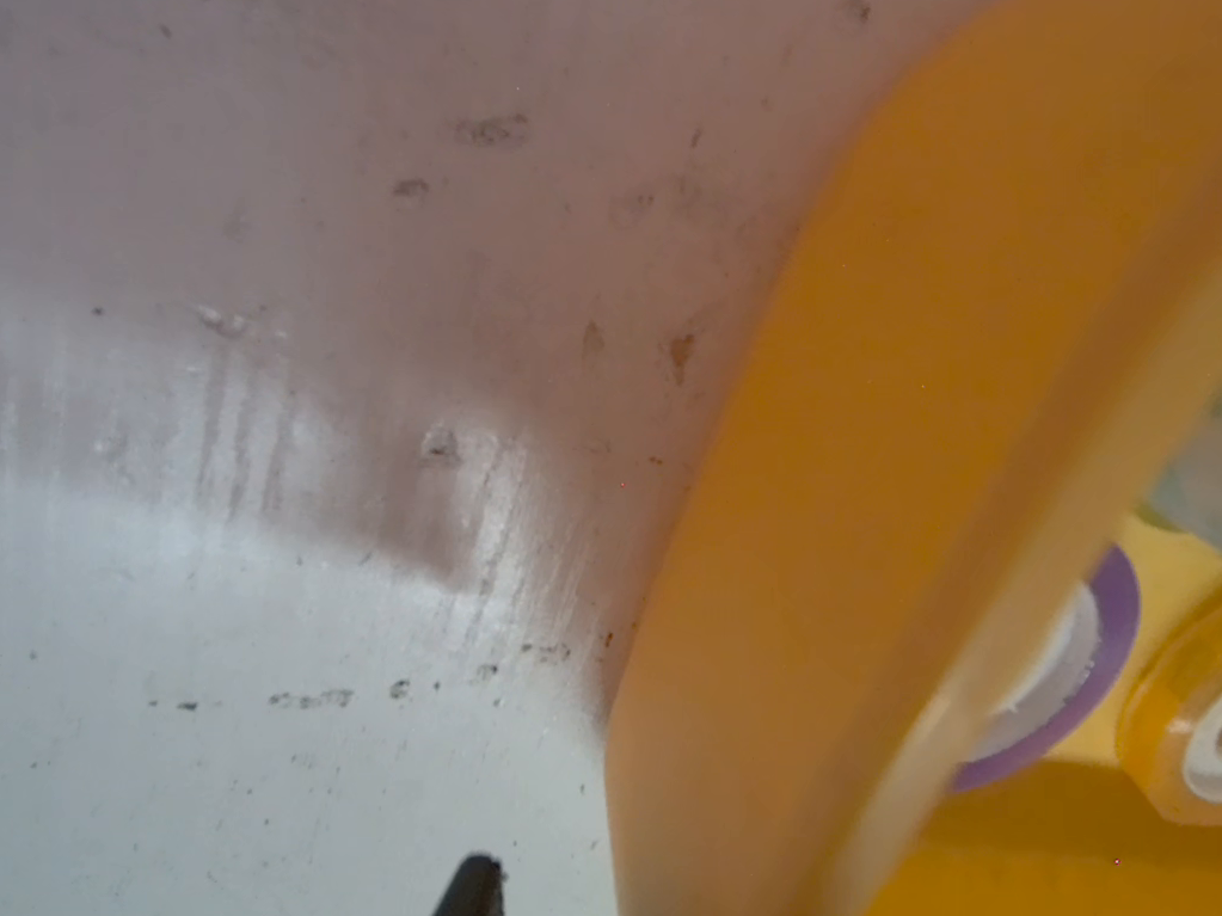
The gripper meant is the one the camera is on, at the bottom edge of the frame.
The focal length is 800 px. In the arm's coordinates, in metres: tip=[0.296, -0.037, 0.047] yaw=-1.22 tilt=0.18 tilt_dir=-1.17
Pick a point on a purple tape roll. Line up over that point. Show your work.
Purple tape roll: at (1092, 640)
Spot straight below the gripper: (544, 684)
Gap right in the picture: about 0.090 m
Gap up in the picture: about 0.002 m
Picture right, in the arm's axes = (cos(yaw), sin(yaw)) = (cos(-1.22), sin(-1.22)) = (0.344, -0.939)
Picture up, in the arm's axes = (-sin(yaw), cos(yaw)) = (0.939, 0.344)
Move = gap right * picture right + gap up * picture up = 0.090 * (0.344, -0.939) + 0.002 * (0.939, 0.344) = (0.033, -0.084) m
New position = tip + move = (0.296, -0.037) + (0.033, -0.084) = (0.329, -0.121) m
Distance to move = sqrt(0.033^2 + (-0.084)^2) = 0.090 m
Lined up to begin with (within 0.02 m)? 0.090 >= 0.02, so no
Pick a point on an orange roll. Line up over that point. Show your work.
Orange roll: at (1220, 766)
Spot straight below the gripper: (544, 684)
Gap right in the picture: about 0.131 m
Gap up in the picture: about -0.034 m
Picture right, in the arm's axes = (cos(yaw), sin(yaw)) = (cos(-1.22), sin(-1.22)) = (0.344, -0.939)
Picture up, in the arm's axes = (-sin(yaw), cos(yaw)) = (0.939, 0.344)
Move = gap right * picture right + gap up * picture up = 0.131 * (0.344, -0.939) + (-0.034) * (0.939, 0.344) = (0.013, -0.135) m
New position = tip + move = (0.296, -0.037) + (0.013, -0.135) = (0.309, -0.172) m
Distance to move = sqrt(0.013^2 + (-0.135)^2) = 0.136 m
Lined up to begin with (within 0.02 m)? 0.136 >= 0.02, so no
